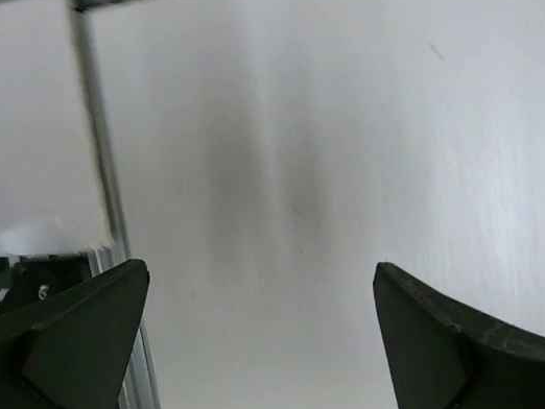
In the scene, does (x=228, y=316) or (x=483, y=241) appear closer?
(x=483, y=241)

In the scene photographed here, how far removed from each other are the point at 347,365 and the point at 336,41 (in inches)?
8.90

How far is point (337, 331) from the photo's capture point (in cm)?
29.5

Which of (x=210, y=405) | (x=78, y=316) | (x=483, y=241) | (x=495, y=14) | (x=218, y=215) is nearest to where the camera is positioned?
(x=78, y=316)

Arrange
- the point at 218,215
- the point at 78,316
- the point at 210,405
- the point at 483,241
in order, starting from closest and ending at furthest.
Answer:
1. the point at 78,316
2. the point at 483,241
3. the point at 218,215
4. the point at 210,405

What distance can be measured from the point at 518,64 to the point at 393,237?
0.13 m

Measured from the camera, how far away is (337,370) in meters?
0.30

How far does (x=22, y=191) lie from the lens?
1.059ft

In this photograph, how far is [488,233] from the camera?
26.3 cm

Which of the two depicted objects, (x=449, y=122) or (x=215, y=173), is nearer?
(x=449, y=122)

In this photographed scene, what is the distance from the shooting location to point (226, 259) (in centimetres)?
30.4

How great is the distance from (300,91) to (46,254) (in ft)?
0.78

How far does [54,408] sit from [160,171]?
230mm

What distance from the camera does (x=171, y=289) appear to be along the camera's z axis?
1.042 ft

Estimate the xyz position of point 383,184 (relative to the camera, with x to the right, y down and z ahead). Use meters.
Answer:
(0.074, -0.013, 0.272)

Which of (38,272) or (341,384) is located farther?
(38,272)

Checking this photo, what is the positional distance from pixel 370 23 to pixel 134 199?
0.674 ft

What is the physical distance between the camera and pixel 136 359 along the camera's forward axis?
335mm

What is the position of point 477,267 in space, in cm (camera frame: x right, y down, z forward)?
(13.6, 4.2, 26.8)

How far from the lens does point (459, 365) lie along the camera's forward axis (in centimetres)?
7.9

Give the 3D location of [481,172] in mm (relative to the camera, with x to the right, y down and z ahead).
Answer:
(132, -20, 259)

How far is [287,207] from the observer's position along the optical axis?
28.8 cm

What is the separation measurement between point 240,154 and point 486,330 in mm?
226
